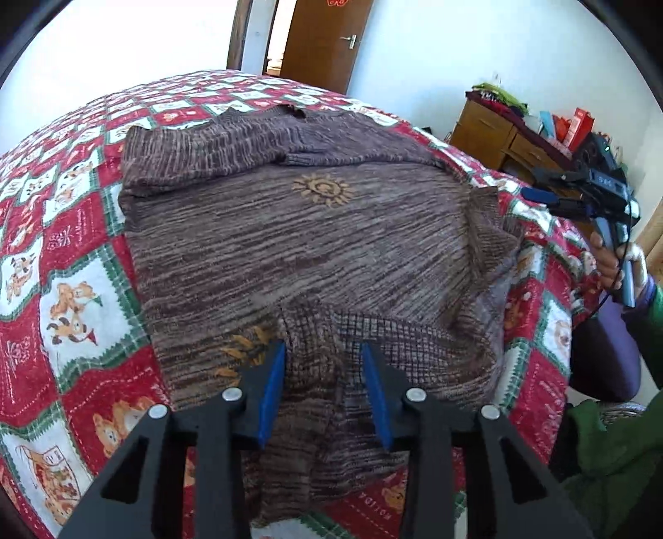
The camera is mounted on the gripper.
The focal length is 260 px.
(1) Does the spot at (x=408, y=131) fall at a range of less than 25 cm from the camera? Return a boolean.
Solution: False
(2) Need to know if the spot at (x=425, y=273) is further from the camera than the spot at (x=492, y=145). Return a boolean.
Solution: False
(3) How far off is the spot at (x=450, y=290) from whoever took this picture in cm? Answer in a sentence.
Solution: It's about 18.5 cm away.
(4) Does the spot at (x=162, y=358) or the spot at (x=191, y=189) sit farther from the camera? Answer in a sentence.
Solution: It would be the spot at (x=191, y=189).
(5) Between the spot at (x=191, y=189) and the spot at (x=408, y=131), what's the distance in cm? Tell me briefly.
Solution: Estimated: 45.1 cm.
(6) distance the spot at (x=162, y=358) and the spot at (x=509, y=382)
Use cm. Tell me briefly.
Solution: Somewhere around 21.5 cm.
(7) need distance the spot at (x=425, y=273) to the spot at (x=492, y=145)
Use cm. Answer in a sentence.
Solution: It's about 138.9 cm.
